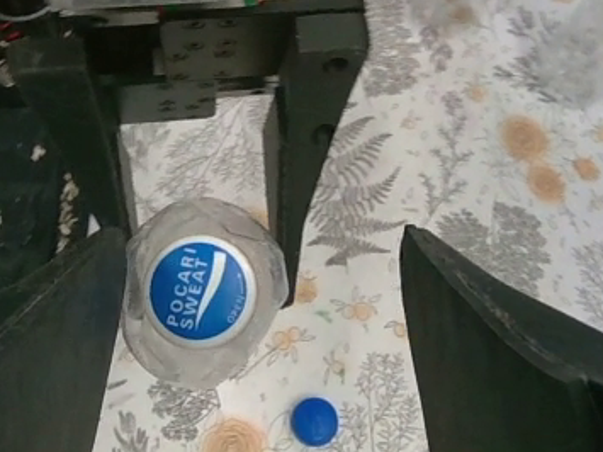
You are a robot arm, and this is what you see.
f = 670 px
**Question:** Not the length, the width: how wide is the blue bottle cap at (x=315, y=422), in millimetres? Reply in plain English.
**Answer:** The real width of the blue bottle cap at (x=315, y=422) is roughly 29 mm.

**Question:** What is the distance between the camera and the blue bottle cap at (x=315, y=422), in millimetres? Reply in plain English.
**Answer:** The depth at the blue bottle cap at (x=315, y=422) is 425 mm.

